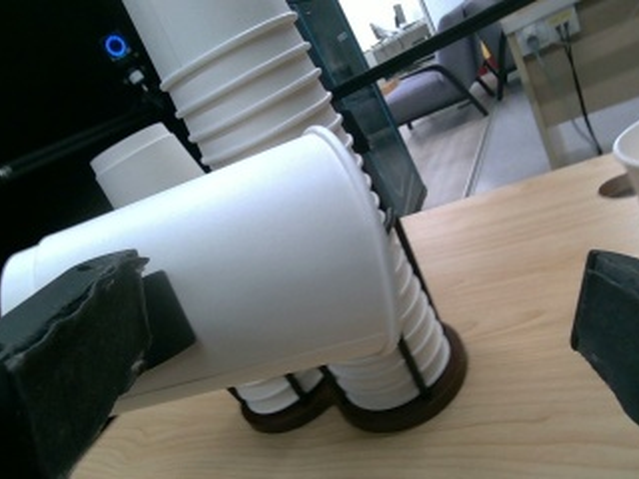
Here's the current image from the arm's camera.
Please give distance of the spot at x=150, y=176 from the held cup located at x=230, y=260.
About 198 mm.

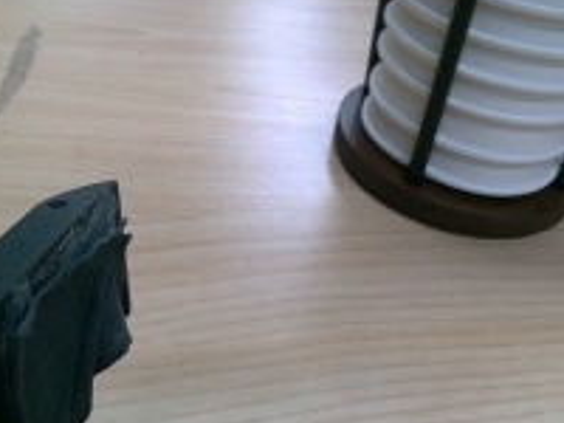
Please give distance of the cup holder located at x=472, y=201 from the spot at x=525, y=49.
About 61 mm.

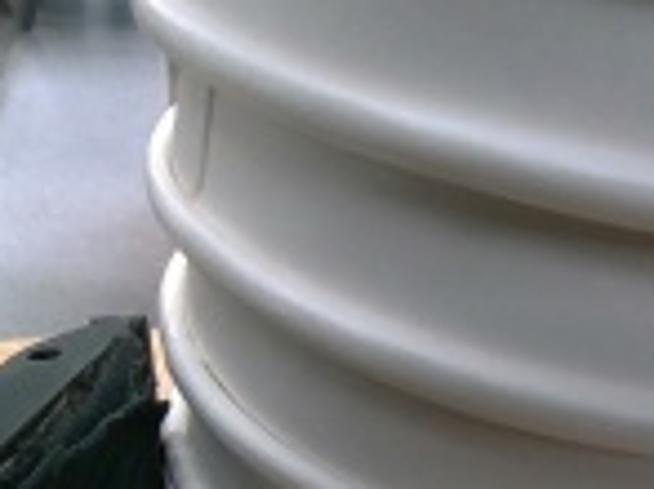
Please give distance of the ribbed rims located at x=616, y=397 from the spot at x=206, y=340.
About 33 mm.

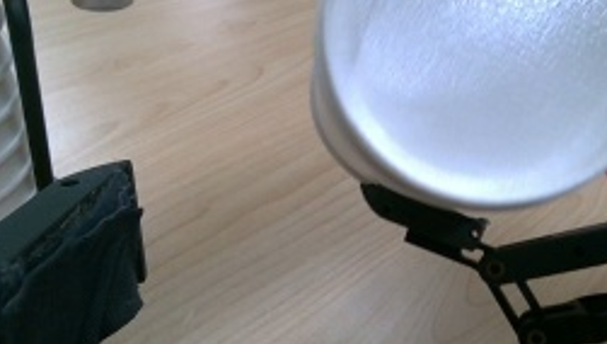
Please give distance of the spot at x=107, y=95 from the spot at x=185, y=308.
About 177 mm.

